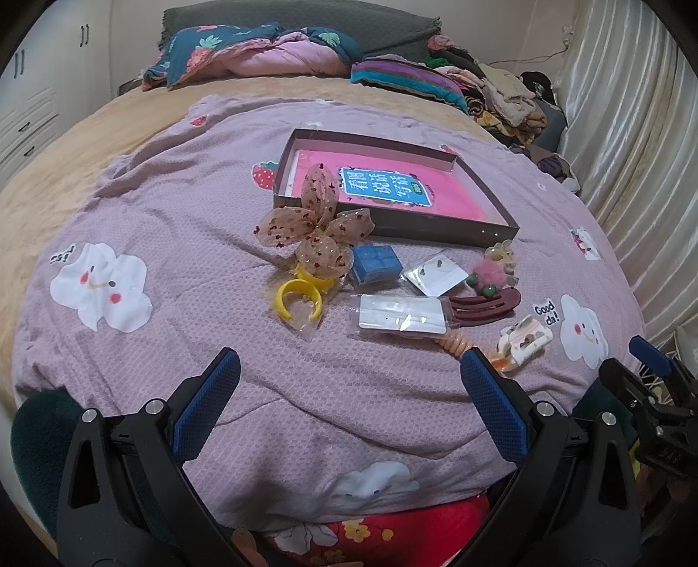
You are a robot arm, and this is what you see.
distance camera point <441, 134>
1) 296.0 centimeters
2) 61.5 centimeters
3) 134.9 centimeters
2
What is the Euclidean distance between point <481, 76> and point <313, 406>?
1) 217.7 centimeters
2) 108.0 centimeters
1
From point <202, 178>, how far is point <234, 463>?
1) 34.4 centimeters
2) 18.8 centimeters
1
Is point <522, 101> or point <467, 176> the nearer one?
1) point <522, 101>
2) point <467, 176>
2
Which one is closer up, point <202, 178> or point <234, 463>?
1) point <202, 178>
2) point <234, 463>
2
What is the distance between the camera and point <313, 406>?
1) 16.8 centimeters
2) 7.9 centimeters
1
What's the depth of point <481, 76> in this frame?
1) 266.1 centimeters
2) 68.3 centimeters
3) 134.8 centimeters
3
